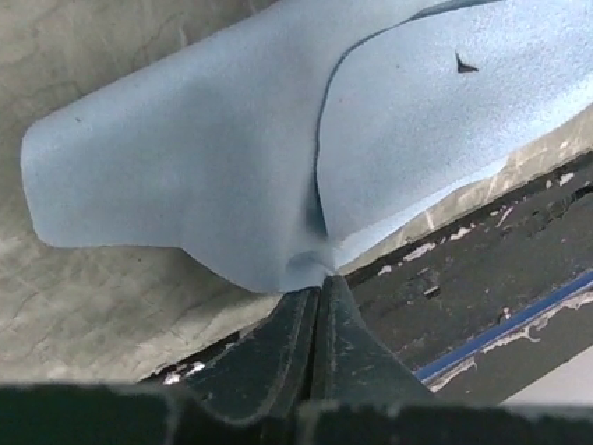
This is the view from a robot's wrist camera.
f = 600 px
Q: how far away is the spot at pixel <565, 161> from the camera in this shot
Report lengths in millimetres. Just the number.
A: 171
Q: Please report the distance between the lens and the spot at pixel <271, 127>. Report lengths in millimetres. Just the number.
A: 109
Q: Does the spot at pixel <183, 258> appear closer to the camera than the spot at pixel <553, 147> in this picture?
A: yes
